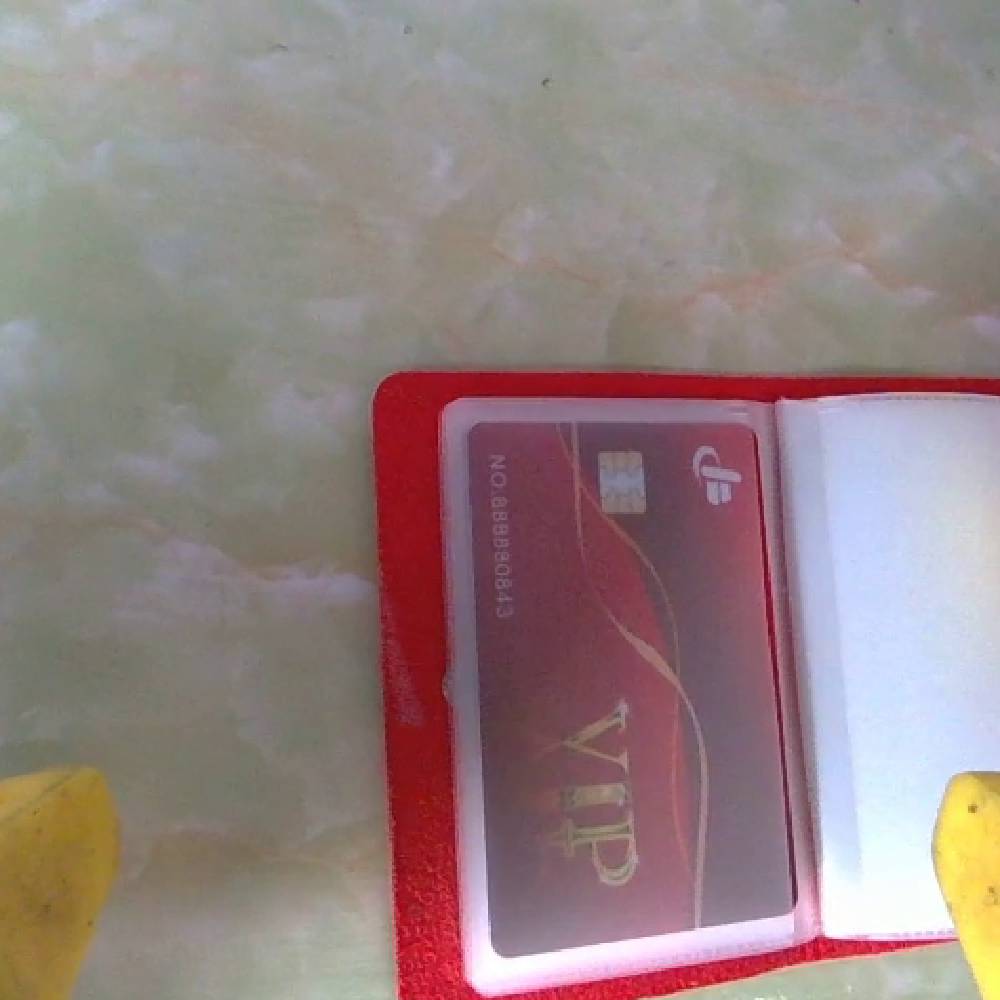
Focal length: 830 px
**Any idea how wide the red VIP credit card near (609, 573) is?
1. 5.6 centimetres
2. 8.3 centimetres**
1.

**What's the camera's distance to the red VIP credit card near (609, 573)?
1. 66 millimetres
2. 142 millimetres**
2.

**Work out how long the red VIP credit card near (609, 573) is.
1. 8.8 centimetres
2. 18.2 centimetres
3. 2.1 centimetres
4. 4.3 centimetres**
1.

